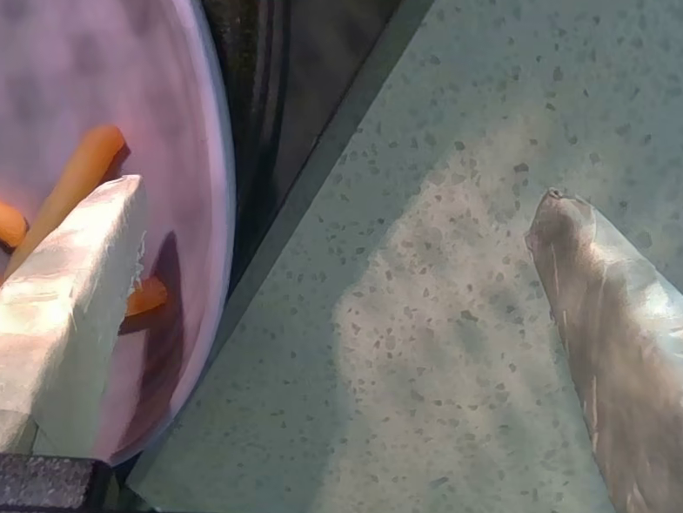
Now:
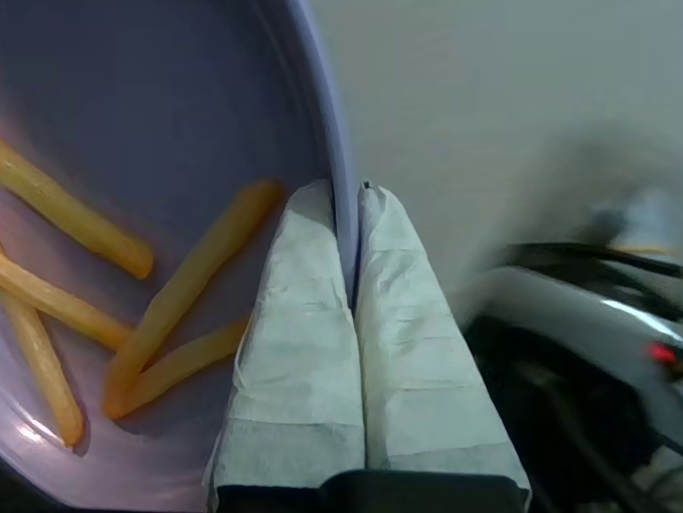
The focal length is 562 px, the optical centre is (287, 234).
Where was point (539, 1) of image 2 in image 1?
out of view
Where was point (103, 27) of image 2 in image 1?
out of view
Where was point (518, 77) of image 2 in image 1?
out of view
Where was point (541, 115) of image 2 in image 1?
out of view
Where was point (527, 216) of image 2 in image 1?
out of view
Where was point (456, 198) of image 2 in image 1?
out of view
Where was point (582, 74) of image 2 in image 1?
out of view
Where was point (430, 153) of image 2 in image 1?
out of view
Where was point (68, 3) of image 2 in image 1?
out of view
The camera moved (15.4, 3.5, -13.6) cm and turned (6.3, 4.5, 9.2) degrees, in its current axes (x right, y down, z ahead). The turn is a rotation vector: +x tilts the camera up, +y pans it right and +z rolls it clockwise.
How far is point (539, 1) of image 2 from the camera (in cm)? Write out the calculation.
Same point in image 1: out of view, so can't triangulate
Depth by eye ~ 23.7 cm
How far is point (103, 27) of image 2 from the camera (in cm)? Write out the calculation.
Same point in image 1: out of view, so can't triangulate
Depth by eye ~ 17.4 cm
